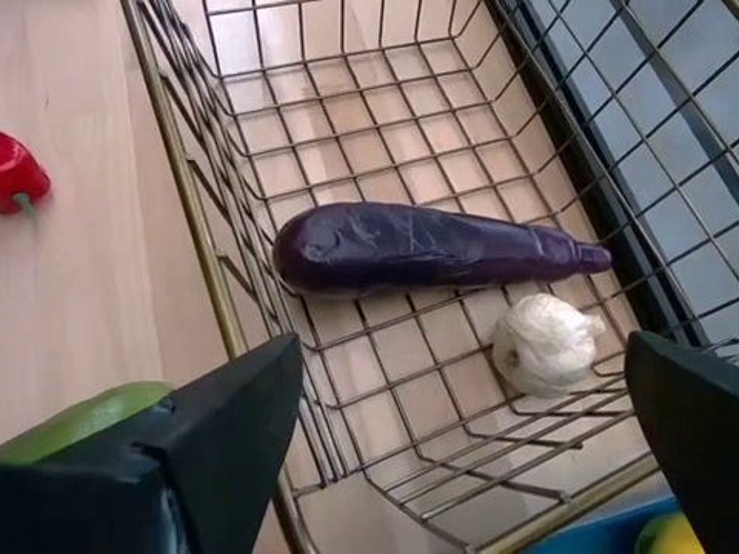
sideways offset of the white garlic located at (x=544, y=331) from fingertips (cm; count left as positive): -4.7
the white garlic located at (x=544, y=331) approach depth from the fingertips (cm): 10.0
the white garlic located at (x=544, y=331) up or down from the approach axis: down
